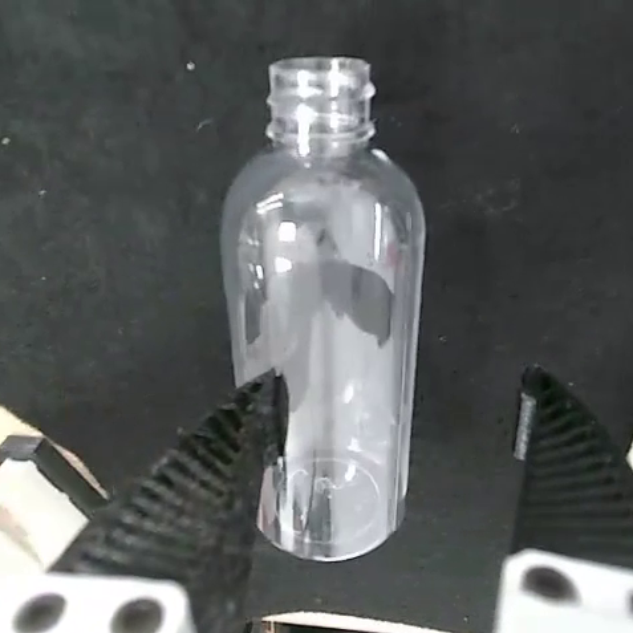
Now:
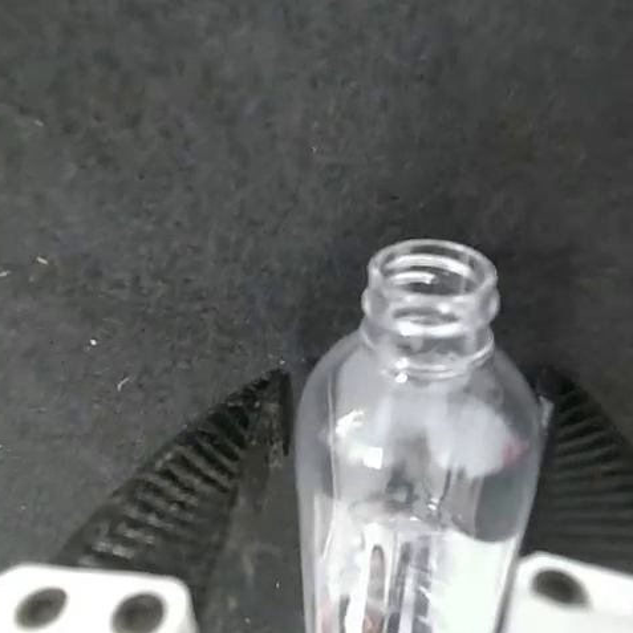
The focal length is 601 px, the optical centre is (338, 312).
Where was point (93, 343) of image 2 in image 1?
[189, 67]
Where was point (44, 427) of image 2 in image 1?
[103, 167]
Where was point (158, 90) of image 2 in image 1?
out of view
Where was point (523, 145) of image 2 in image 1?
out of view
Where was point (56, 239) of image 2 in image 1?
out of view
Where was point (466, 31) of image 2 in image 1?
out of view
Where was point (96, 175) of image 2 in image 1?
out of view
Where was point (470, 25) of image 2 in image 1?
out of view
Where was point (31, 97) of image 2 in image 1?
out of view
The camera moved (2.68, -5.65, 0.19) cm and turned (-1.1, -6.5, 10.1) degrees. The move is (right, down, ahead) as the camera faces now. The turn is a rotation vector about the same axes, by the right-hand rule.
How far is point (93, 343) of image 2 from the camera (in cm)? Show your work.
Same point in image 1: (189, 67)
Lens distortion: small
Corrected for the turn = (189, 67) rotated by (1.1, 6.5, -10.1) degrees = (218, 83)
Disparity in y = 83 - 343 = -260 px
Pixels from centre = 83 - 312 = -229 px
Depth = (focal length * move down - pixels from centre * move ahead) / disparity = (601 * (-5.65) - (-229) * 0.19) / (-260) = (-3395.65 - (-43.51)) / (-260) = -3352.14 / (-260) = 12.9 cm
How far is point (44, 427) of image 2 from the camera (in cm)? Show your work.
Same point in image 1: (103, 167)
Lens distortion: small
Corrected for the turn = (103, 167) rotated by (1.1, 6.5, -10.1) degrees = (156, 197)
Disparity in y = 197 - 427 = -230 px
Pixels from centre = 197 - 312 = -115 px
Depth = (focal length * move down - pixels from centre * move ahead) / disparity = (601 * (-5.65) - (-115) * 0.19) / (-230) = (-3395.65 - (-21.85)) / (-230) = -3373.8 / (-230) = 14.7 cm
